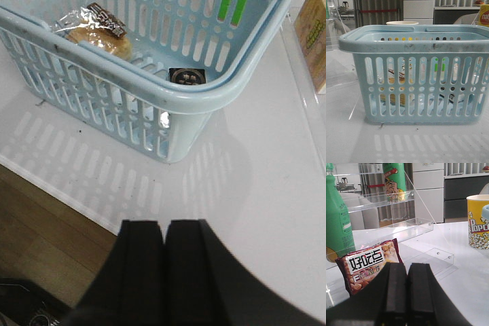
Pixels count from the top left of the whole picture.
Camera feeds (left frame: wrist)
Could you estimate how far point (280, 12) is from the camera, in centimetres?
33.0 centimetres
How much distance separates the camera from the bread at (102, 37), in centimetres?
47.4 centimetres
What is the true 3D distance from point (10, 227) to the tissue at (186, 76), in centimetres?
90.0 centimetres
